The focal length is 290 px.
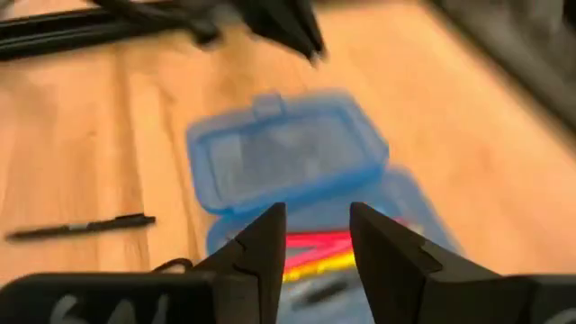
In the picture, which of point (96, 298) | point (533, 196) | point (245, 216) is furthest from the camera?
point (533, 196)

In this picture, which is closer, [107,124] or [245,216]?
[245,216]

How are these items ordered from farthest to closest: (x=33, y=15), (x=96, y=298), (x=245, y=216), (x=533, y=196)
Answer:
(x=33, y=15)
(x=533, y=196)
(x=245, y=216)
(x=96, y=298)

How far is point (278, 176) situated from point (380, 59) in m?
0.256

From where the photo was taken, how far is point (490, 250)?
11.80 inches

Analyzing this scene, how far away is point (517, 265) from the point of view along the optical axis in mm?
293

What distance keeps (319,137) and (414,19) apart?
31.5 cm

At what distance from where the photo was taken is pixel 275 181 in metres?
0.332

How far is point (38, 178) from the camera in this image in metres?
0.322

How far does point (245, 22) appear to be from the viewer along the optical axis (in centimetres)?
29.0

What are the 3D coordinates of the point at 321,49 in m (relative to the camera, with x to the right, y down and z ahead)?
(0.031, -0.109, 0.279)

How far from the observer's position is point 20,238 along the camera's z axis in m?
0.288

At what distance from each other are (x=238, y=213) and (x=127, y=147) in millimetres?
163

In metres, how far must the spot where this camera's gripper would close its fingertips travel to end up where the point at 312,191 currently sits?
0.217

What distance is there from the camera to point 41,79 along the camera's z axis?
397mm

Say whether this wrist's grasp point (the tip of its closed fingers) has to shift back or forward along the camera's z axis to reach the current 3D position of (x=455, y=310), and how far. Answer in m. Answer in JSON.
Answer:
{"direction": "back", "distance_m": 0.062}

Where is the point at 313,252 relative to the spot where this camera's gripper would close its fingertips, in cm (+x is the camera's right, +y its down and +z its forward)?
(1.3, 6.9, 17.6)

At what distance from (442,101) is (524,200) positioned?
0.159m

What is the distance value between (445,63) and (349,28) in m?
0.161

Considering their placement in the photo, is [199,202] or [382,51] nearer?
[199,202]

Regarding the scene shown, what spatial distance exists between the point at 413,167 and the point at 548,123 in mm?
215

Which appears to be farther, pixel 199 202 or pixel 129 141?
pixel 129 141

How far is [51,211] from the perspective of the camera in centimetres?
30.3

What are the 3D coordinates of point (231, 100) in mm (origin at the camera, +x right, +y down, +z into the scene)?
(-77, -85, 393)

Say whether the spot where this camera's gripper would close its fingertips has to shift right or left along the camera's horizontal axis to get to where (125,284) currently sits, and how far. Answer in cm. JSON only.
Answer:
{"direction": "left", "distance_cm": 3.0}

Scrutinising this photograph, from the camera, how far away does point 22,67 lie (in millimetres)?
406

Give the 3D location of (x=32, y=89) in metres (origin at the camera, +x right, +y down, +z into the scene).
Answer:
(-0.343, -0.099, 0.387)
